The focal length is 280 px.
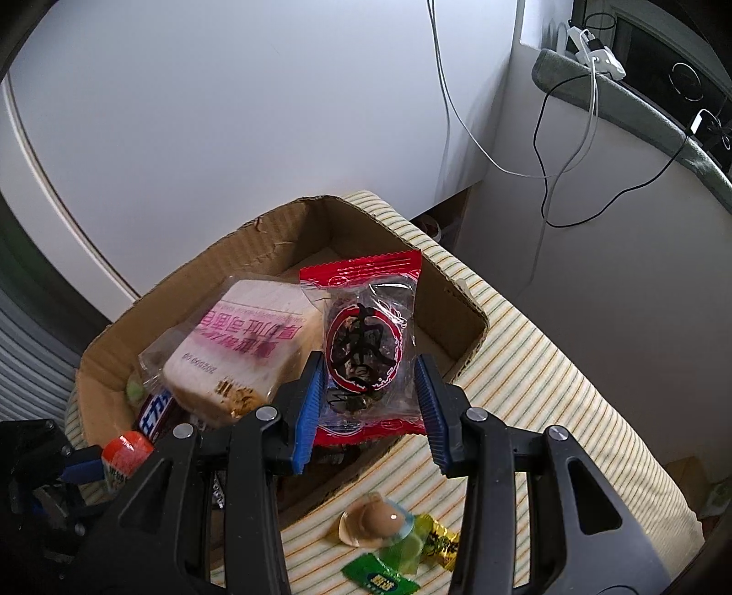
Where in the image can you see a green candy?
[380, 579]

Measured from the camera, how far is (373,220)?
188 mm

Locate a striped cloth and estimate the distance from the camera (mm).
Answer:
(540, 366), 187 mm

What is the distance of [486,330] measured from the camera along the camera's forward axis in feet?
0.465

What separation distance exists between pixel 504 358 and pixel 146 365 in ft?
0.791

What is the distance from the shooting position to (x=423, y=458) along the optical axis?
157 mm

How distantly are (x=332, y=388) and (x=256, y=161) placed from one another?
21.9cm

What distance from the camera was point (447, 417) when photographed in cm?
7.6

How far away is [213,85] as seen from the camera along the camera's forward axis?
0.150 meters

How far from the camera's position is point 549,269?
0.499 meters

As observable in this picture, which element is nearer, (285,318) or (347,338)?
(347,338)

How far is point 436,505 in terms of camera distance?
138 mm

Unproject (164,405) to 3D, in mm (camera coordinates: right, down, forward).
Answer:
(-142, 81, 147)

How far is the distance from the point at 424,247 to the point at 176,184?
231 millimetres

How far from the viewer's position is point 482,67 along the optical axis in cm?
29.9

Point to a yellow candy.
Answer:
(442, 540)

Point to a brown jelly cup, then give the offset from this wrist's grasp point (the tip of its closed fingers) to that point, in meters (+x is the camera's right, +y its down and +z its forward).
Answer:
[378, 522], offset (0.005, 0.100, -0.006)

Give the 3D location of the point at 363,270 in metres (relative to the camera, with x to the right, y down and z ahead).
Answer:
(-0.002, -0.008, 0.119)

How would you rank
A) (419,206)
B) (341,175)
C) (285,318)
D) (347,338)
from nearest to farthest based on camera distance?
(347,338)
(285,318)
(341,175)
(419,206)

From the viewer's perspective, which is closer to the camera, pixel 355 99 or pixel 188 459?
pixel 188 459

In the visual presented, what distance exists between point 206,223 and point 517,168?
1.679ft
